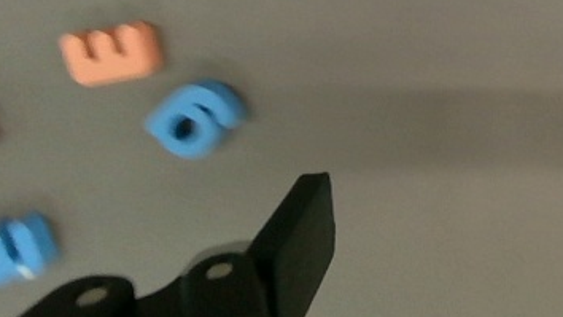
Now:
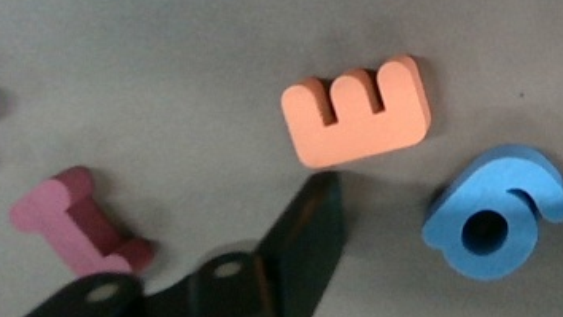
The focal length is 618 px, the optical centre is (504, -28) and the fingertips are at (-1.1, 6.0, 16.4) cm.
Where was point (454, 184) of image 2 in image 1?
[165, 99]
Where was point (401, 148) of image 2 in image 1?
[142, 77]
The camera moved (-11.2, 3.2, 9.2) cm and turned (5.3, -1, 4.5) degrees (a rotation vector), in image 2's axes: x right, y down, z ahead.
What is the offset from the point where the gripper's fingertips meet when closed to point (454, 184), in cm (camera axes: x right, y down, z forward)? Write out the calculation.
In image 1: (165, 99)
Lens distortion: small
Without the rotation = (165, 99) rotated by (-5.3, 1, -4.5) degrees = (184, 185)
Shift in x = 184 - 454 = -270 px
Pixels from centre = 184 - 504 = -320 px
Depth = (focal length * move right - pixels from centre * move ahead) / shift = (618 * (-11.2) - (-320) * 9.2) / (-270) = (-6921.6 - (-2944)) / (-270) = -3977.6 / (-270) = 14.7 cm
Right of the camera = (x - centre x) * depth / focal length = (454 - 504) * 14.7 / 618 = -1.2 cm
Down from the camera = (y - centre y) * depth / focal length = (184 - (-28)) * 14.7 / 618 = 5.0 cm
Offset = (right, down, depth) - fingertips = (-1.2, 5.0, 14.7) - (-1.1, 6.0, 16.4) = (-0.1, -1.0, -1.7) cm
Is that point where the fingertips would close? maybe
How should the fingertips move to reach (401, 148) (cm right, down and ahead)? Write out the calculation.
In image 1: (142, 77)
Lens distortion: small
Without the rotation = (142, 77) rotated by (-5.3, 1, -4.5) degrees = (160, 164)
Shift in x = 160 - 401 = -241 px
Pixels from centre = 160 - 504 = -344 px
Depth = (focal length * move right - pixels from centre * move ahead) / shift = (618 * (-11.2) - (-344) * 9.2) / (-241) = (-6921.6 - (-3164.8)) / (-241) = -3756.8 / (-241) = 15.6 cm
Right of the camera = (x - centre x) * depth / focal length = (401 - 504) * 15.6 / 618 = -2.6 cm
Down from the camera = (y - centre y) * depth / focal length = (148 - (-28)) * 15.6 / 618 = 4.4 cm
Offset = (right, down, depth) - fingertips = (-2.6, 4.4, 15.6) - (-1.1, 6.0, 16.4) = (-1.5, -1.6, -0.8) cm
Is that point where the fingertips would close? maybe
